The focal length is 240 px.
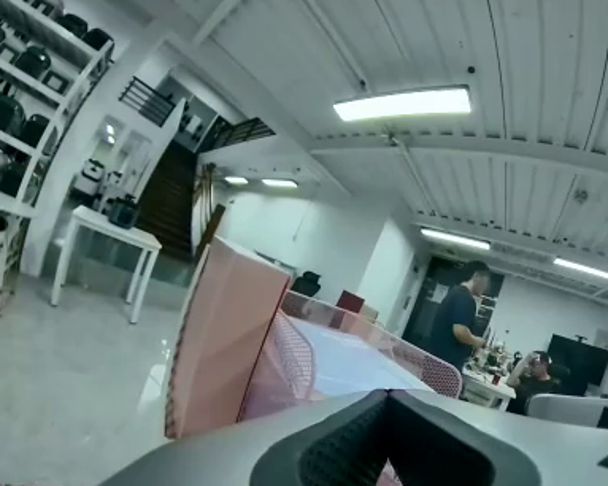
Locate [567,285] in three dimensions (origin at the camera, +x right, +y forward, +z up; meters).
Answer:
(4.688, 2.586, -0.653)

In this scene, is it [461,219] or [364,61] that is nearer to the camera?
[364,61]

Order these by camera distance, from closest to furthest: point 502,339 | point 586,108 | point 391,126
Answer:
1. point 586,108
2. point 391,126
3. point 502,339

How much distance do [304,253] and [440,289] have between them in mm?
2700

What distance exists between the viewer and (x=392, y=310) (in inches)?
165.24

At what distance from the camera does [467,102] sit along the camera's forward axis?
3.962 feet

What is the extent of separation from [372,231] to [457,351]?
2.60 meters

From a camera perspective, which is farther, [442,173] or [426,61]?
[442,173]

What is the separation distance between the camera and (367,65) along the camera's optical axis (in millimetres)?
1875

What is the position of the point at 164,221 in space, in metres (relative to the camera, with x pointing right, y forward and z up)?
(-2.918, 5.069, 0.478)

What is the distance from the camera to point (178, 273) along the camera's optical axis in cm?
445.4

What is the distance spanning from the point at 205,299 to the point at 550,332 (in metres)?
5.29

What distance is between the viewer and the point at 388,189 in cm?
381.3

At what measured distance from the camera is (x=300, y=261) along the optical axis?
4.43 m

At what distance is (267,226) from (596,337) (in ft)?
23.18

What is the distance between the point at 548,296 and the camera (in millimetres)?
2861

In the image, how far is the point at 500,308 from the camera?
3.38 m

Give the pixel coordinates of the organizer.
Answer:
(292, 359)
